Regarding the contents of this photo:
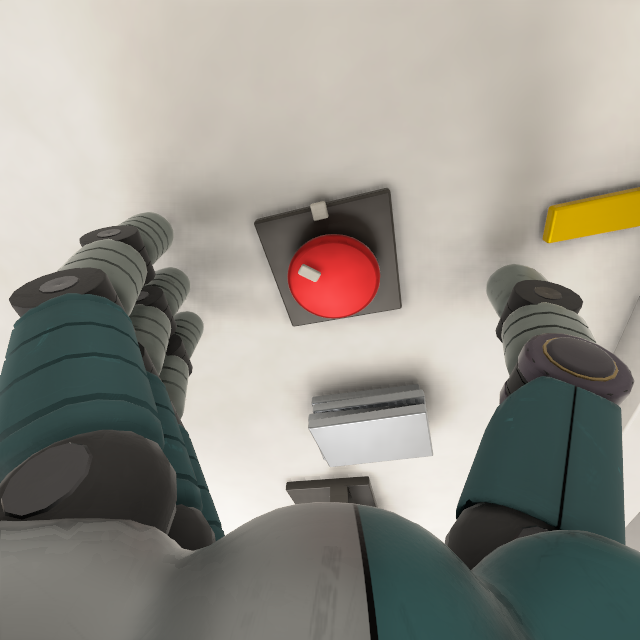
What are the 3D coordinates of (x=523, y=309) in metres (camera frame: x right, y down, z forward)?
(0.104, -0.005, 0.151)

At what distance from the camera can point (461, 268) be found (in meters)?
0.219

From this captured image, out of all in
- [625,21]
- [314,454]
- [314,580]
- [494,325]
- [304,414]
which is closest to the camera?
[314,580]

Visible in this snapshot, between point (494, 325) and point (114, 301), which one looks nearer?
point (114, 301)

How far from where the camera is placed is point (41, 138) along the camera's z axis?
0.592 feet

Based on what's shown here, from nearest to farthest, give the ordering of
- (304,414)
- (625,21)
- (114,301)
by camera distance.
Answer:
(114,301)
(625,21)
(304,414)

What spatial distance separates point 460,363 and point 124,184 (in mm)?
300

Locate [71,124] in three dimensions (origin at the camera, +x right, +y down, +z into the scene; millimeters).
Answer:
(-147, -116, 175)

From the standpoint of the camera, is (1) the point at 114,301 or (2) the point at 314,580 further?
(1) the point at 114,301

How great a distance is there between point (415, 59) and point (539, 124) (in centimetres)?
7.8

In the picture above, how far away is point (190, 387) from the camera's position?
0.314m

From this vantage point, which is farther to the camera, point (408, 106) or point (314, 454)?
point (314, 454)

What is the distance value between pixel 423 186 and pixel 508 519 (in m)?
0.176

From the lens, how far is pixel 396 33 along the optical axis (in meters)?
0.146

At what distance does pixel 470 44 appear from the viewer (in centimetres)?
14.7

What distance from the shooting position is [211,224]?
0.208 metres

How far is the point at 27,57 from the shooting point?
0.518ft

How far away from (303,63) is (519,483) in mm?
202

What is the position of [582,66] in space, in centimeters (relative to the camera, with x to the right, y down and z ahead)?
(13.3, -12.8, 15.0)

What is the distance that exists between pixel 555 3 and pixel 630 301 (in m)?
0.207

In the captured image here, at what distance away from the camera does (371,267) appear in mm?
193

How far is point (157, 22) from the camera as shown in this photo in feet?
0.484

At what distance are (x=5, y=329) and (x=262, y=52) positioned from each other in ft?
1.070
